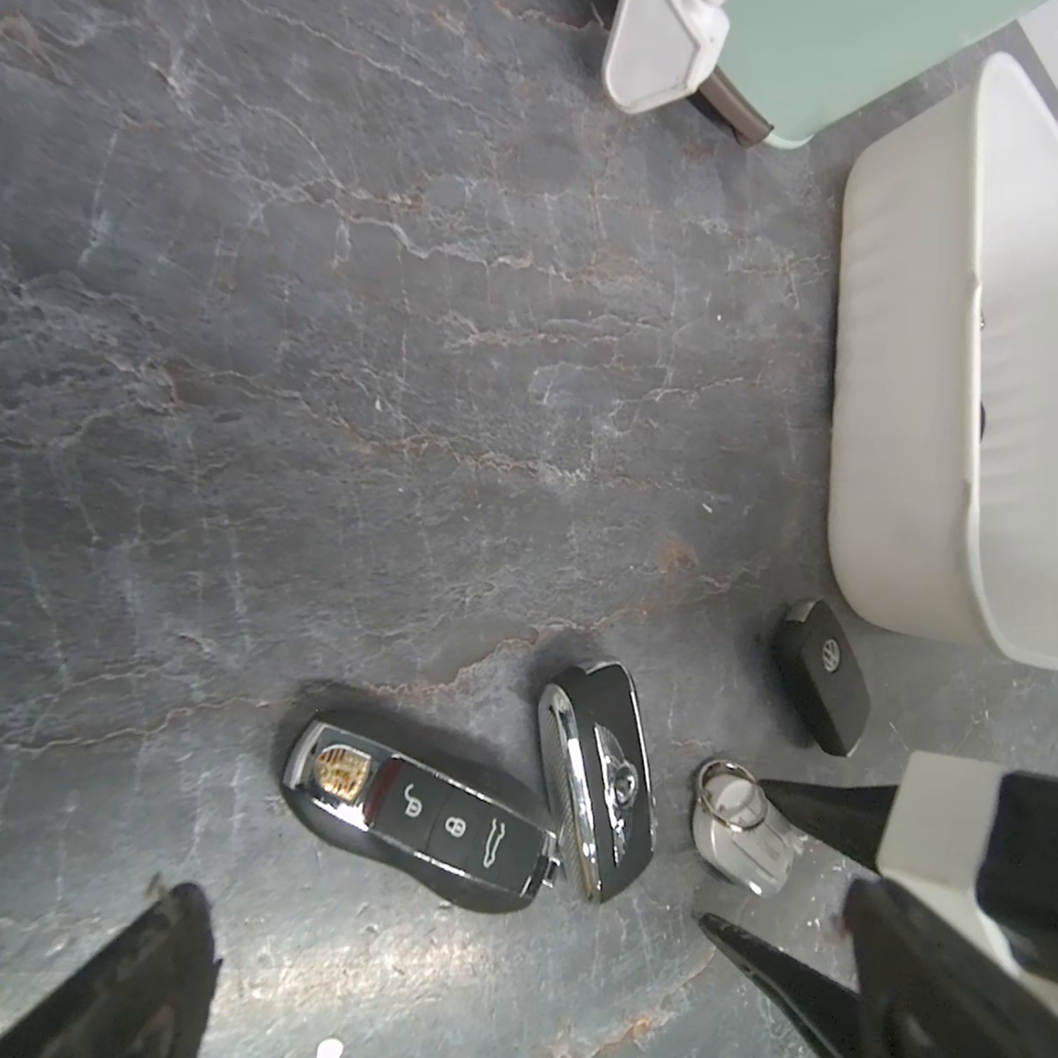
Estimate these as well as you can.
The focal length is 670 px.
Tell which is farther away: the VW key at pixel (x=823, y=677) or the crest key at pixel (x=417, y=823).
The VW key
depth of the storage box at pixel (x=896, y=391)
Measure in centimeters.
27.9 centimeters
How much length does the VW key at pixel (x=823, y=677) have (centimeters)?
6.4 centimeters
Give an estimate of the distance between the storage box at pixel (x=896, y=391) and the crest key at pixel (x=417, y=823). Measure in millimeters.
245 millimeters
